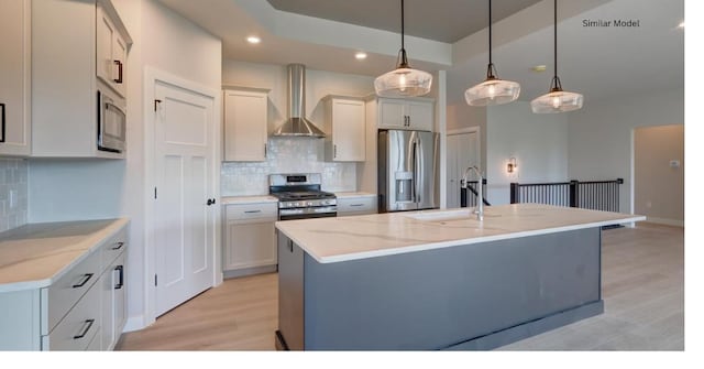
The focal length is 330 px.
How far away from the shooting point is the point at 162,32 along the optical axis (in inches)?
108

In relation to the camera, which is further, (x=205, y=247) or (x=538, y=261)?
(x=205, y=247)

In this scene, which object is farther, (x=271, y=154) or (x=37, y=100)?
(x=271, y=154)

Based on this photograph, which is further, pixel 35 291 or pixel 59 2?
pixel 59 2

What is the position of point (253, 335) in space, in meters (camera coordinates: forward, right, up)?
(2.45, -0.73, -1.12)

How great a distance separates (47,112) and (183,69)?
1366 millimetres

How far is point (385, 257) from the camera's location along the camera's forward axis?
6.24 ft

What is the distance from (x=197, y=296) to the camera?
10.5 ft

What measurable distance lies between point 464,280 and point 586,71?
435 cm

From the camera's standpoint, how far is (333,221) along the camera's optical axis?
229cm

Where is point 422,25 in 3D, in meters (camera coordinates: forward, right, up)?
(3.90, 0.84, 1.88)

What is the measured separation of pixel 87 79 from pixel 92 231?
2.92 feet

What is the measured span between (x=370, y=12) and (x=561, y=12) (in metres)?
1.87

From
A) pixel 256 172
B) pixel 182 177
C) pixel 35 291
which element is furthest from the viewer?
pixel 256 172

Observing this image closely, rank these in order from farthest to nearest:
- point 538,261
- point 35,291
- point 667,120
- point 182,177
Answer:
point 667,120, point 182,177, point 538,261, point 35,291

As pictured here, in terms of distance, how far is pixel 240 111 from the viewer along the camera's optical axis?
3947 mm

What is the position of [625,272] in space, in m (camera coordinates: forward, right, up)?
(3.83, 3.18, -1.02)

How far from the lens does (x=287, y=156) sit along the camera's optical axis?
456 centimetres

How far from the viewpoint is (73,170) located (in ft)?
7.66

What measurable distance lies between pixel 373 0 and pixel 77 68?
2581 mm

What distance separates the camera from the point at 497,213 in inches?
109

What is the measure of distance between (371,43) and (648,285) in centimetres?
398

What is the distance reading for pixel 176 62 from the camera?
2904 millimetres
